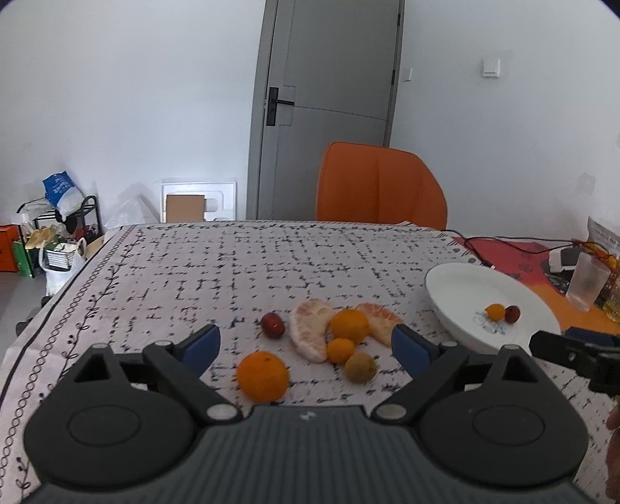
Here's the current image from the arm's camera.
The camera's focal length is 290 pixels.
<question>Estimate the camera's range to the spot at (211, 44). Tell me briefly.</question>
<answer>4.2 feet, roughly.</answer>
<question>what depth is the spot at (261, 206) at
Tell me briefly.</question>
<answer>About 5.8 feet.</answer>
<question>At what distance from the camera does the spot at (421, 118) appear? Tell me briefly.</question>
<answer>Somewhere near 4.6 feet.</answer>
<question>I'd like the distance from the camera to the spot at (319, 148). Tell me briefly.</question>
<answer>It's roughly 5.6 feet from the lens.</answer>
